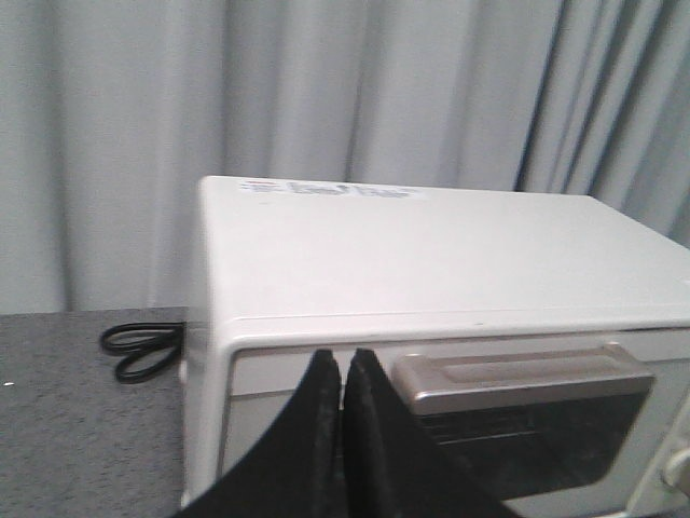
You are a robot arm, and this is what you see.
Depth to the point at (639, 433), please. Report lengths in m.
about 0.337m
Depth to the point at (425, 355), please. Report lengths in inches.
about 9.9in
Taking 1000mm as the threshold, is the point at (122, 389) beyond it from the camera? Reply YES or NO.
NO
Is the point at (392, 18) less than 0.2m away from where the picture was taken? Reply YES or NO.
NO
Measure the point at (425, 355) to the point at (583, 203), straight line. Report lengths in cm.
about 29.1cm
